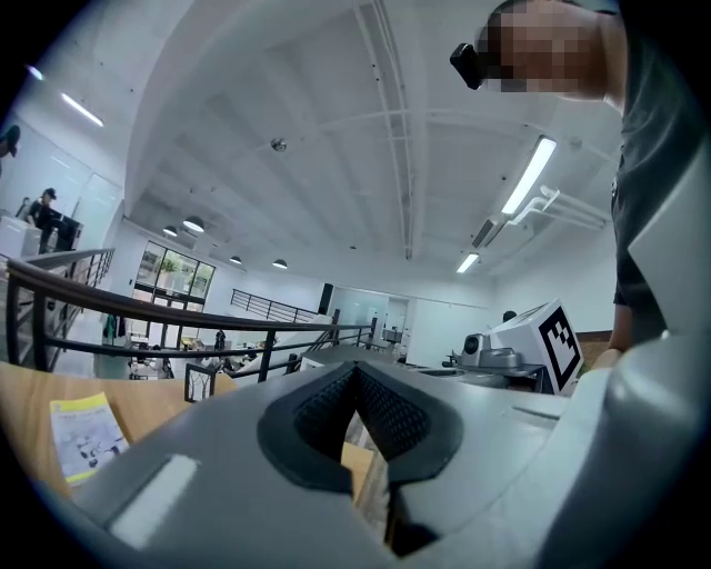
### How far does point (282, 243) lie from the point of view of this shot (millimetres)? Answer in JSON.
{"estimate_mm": 6553}

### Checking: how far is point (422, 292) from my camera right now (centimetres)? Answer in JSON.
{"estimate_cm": 509.2}

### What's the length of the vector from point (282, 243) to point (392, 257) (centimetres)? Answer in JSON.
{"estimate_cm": 443.1}

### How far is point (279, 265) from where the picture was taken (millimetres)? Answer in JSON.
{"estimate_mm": 5602}

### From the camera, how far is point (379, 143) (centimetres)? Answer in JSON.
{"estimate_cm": 208.4}

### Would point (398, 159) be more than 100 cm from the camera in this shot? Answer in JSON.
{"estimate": true}

